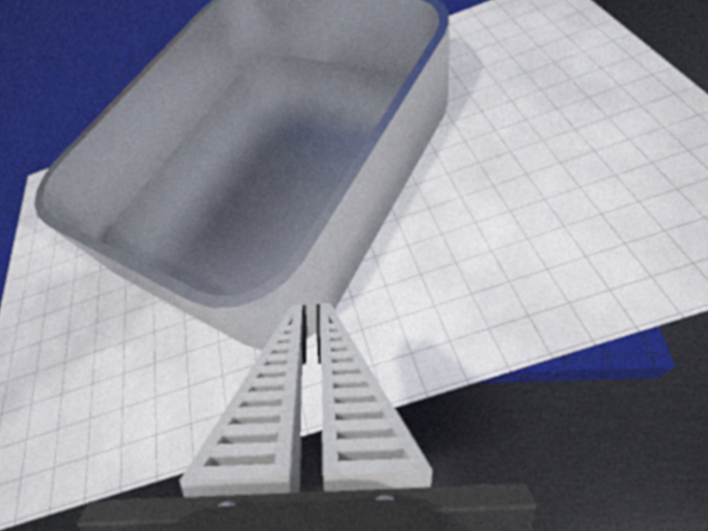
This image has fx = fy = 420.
What's the range from the camera to point (x=254, y=506)? Reply in plain English.
Answer: The camera is separated from point (x=254, y=506) by 87mm.
Tell me the distance from the viewpoint to point (x=309, y=67). Reply in plain English.
Answer: Point (x=309, y=67) has a depth from the camera of 446mm.
Depth-wise, which is further back, point (x=696, y=301) or the bin at (x=258, y=152)? Reply in plain English.
Answer: Between point (x=696, y=301) and the bin at (x=258, y=152), the more distant from the lens is the bin at (x=258, y=152).
Looking at this photo, what's the depth of point (x=457, y=269)? Reply in plain English.
Answer: Relative to the camera, point (x=457, y=269) sits at a depth of 306mm.
What is the depth value of point (x=332, y=41)? Reply in plain English.
Answer: In this image, the depth of point (x=332, y=41) is roughly 418mm.
So how far is the bin at (x=258, y=152) from point (x=254, y=506)? Reply in plain English.
Answer: The direct distance between the bin at (x=258, y=152) and point (x=254, y=506) works out to 356mm.
